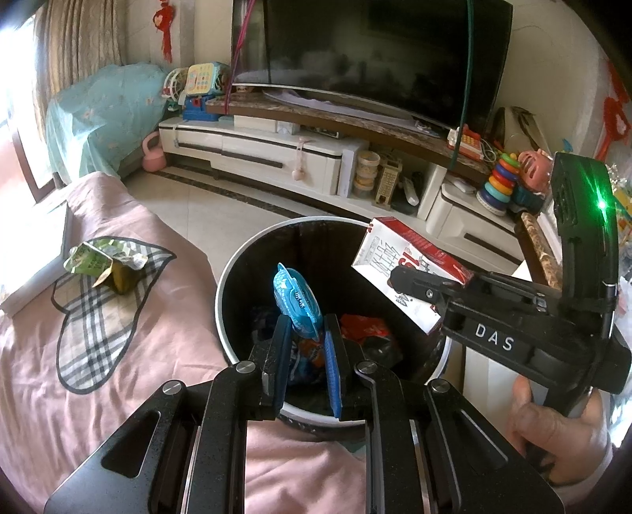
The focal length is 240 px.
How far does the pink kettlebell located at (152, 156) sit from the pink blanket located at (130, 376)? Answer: ~1.521 m
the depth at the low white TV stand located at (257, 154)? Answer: ~1.002 m
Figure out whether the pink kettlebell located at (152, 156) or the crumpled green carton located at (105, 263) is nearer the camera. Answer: The crumpled green carton
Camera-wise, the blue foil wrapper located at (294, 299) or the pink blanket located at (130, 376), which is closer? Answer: The blue foil wrapper
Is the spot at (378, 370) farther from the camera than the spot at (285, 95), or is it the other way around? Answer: The spot at (285, 95)
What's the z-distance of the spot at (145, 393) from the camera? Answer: ~0.143 m
